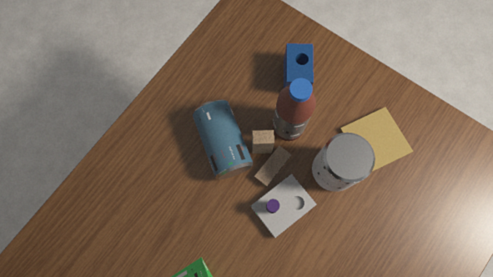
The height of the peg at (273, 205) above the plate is 3.4 centimeters.
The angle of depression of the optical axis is 75°.
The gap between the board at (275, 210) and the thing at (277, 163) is 1.0 centimeters.
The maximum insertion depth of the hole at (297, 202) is 0.8 centimeters.
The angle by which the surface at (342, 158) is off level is 0°.
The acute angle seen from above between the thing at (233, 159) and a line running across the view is 69°.
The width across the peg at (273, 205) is 2.0 centimeters.
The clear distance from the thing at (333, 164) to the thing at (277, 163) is 3.9 centimeters.
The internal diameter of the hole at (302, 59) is 2.2 centimeters.
